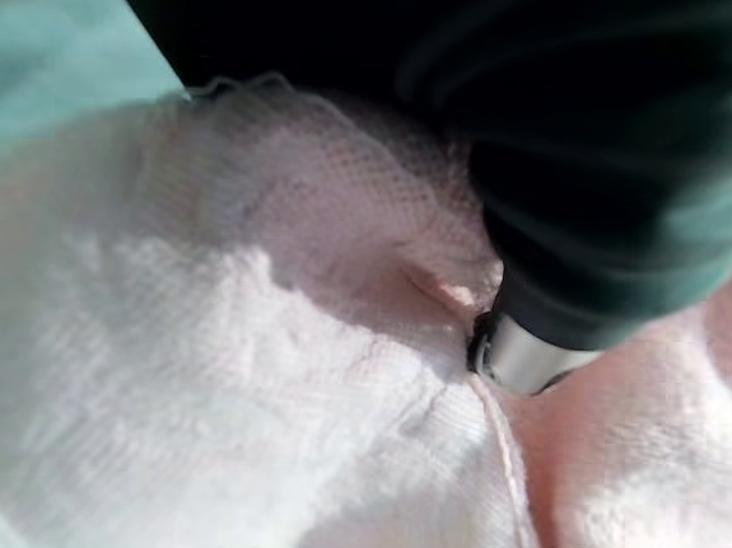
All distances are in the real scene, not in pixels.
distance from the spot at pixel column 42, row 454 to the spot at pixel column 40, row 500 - 1.7 cm
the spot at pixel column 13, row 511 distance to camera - 11.7 cm
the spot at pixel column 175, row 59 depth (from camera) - 9.0 cm
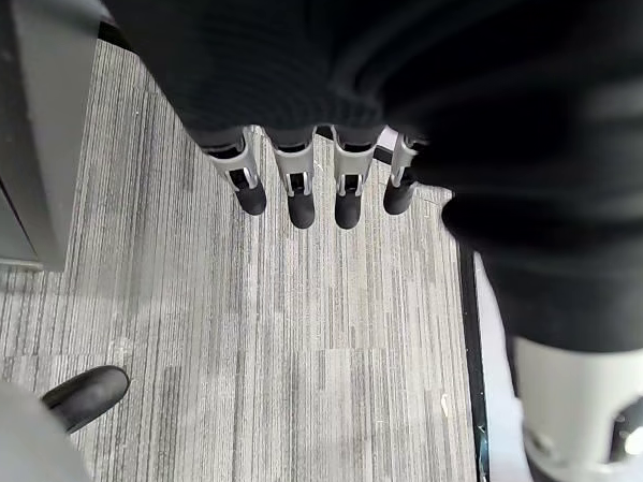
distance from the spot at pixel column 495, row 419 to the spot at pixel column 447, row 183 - 115.4 cm
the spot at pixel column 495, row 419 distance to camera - 95.9 cm
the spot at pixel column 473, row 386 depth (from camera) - 102.4 cm
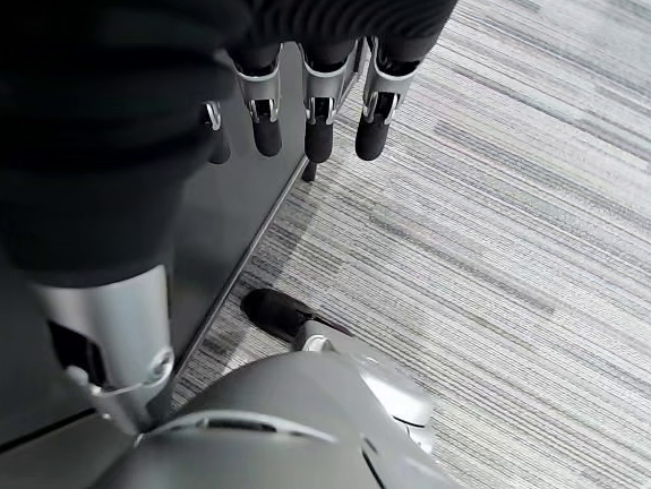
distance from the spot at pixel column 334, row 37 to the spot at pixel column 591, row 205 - 69.8 cm
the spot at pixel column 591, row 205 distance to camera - 63.1 cm
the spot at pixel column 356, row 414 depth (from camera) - 14.7 cm
